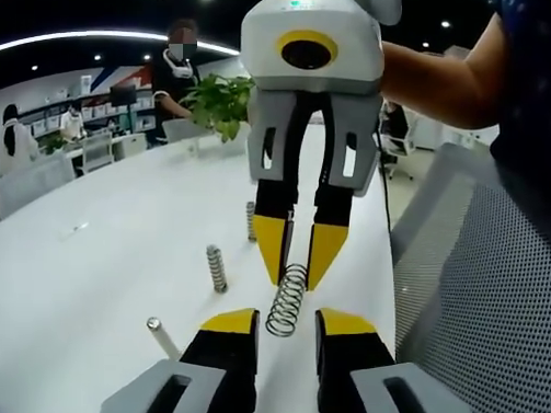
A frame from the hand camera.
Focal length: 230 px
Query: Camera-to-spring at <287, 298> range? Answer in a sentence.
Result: The picture puts the spring at <287, 298> at a depth of 5.4 inches.
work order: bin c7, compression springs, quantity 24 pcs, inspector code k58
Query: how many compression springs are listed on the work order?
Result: the work order lists 24 pcs.
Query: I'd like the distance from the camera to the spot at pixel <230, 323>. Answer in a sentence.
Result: Along the camera's viewing axis, the spot at pixel <230, 323> is 3.5 inches out.
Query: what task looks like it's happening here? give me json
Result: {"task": "handling a metal spring with two grippers, possibly passing it from one to the other"}
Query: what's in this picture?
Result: a gray and white gripper with yellow tips holds a metal coil spring over a white table in an office, with another pair of yellow-tipped jaws just below it.
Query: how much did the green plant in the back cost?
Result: i can't tell the plant's price from a photo.
